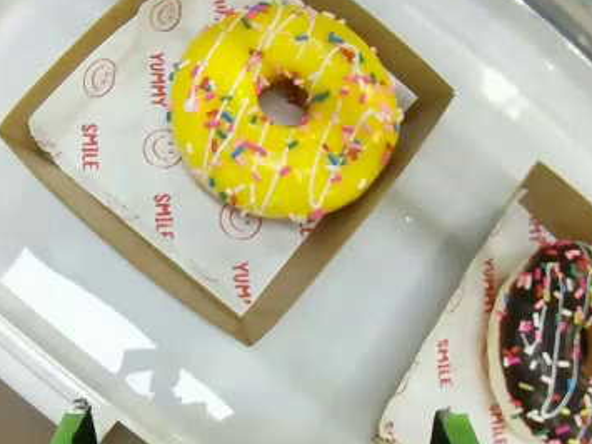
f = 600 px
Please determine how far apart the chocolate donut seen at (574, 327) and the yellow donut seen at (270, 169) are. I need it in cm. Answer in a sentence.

The vector from the chocolate donut seen at (574, 327) to the yellow donut seen at (270, 169) has a length of 14.2 centimeters.

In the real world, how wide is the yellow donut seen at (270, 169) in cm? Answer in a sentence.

Edge to edge, the yellow donut seen at (270, 169) spans 9.1 centimeters.

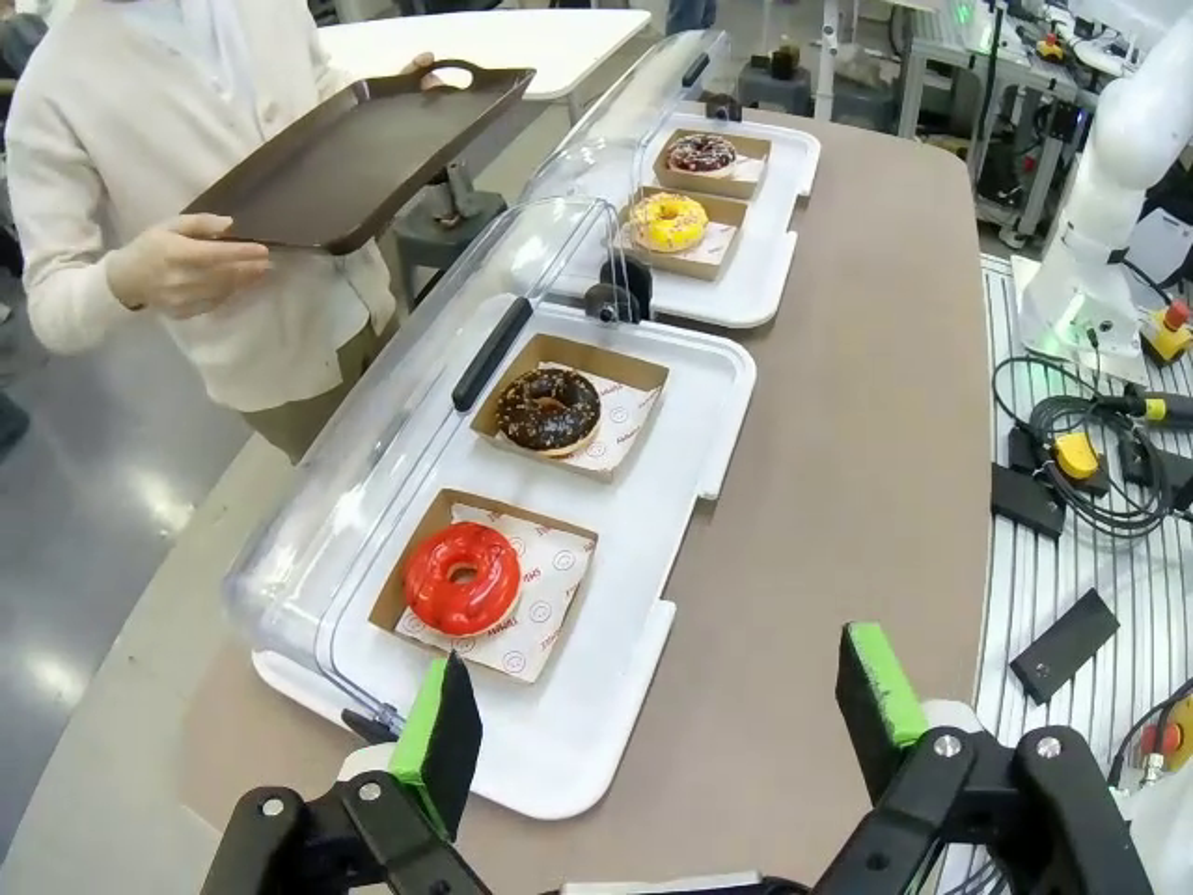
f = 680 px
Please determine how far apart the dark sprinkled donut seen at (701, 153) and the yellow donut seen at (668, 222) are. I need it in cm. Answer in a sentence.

The vector from the dark sprinkled donut seen at (701, 153) to the yellow donut seen at (668, 222) has a length of 16.5 centimeters.

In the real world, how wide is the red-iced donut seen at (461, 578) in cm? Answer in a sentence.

Edge to edge, the red-iced donut seen at (461, 578) spans 9.0 centimeters.

